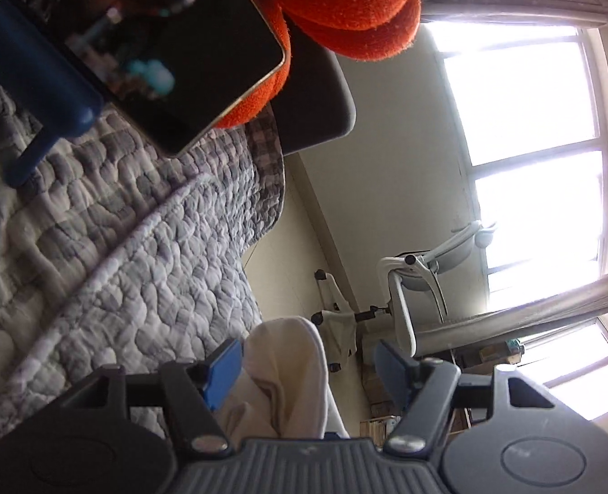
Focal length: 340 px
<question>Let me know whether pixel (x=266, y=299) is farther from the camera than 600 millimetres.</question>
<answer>Yes.</answer>
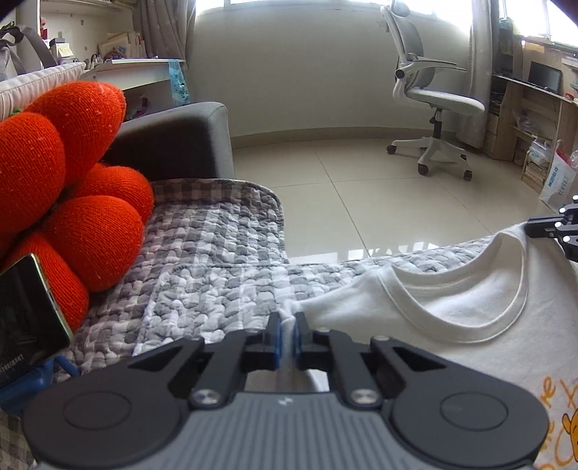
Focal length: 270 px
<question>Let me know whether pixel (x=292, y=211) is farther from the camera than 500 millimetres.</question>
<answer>Yes.</answer>
